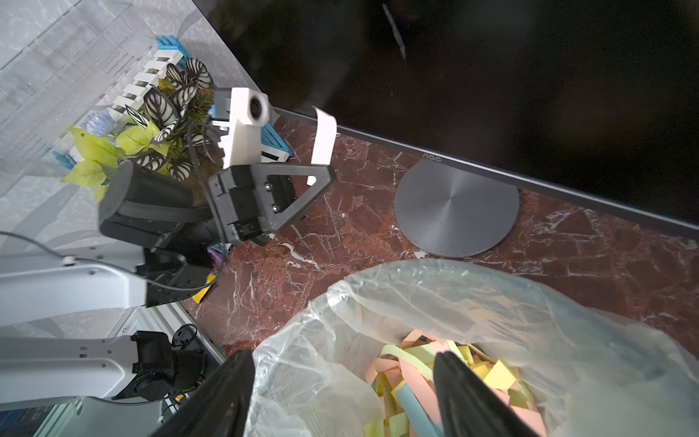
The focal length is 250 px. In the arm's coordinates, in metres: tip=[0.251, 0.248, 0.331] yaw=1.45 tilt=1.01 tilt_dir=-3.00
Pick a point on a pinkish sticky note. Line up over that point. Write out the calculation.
Pinkish sticky note: at (421, 389)
Going straight down, the gripper lands at: (421, 363)
Gap right in the picture ≈ -0.004 m
Gap up in the picture ≈ -0.025 m
Picture right, in the arm's axes = (cos(yaw), sin(yaw)) = (cos(1.45), sin(1.45)) = (0.121, 0.993)
Picture up, in the arm's axes = (-sin(yaw), cos(yaw)) = (-0.993, 0.121)
Move = gap right * picture right + gap up * picture up = -0.004 * (0.121, 0.993) + (-0.025) * (-0.993, 0.121) = (0.024, -0.007) m
Goal = tip + move = (0.251, 0.248) + (0.024, -0.007) = (0.275, 0.241) m
Distance to move = sqrt(0.024^2 + (-0.007)^2) = 0.025 m
Lined up already (within 0.02 m)? 0.025 >= 0.02, so no
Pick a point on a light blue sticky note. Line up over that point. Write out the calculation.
Light blue sticky note: at (418, 419)
Going straight down, the gripper lands at: (421, 363)
Gap right in the picture ≈ -0.010 m
Gap up in the picture ≈ -0.052 m
Picture right, in the arm's axes = (cos(yaw), sin(yaw)) = (cos(1.45), sin(1.45)) = (0.121, 0.993)
Picture up, in the arm's axes = (-sin(yaw), cos(yaw)) = (-0.993, 0.121)
Move = gap right * picture right + gap up * picture up = -0.010 * (0.121, 0.993) + (-0.052) * (-0.993, 0.121) = (0.050, -0.016) m
Goal = tip + move = (0.251, 0.248) + (0.050, -0.016) = (0.301, 0.232) m
Distance to move = sqrt(0.050^2 + (-0.016)^2) = 0.052 m
Lined up already (within 0.02 m)? 0.052 >= 0.02, so no
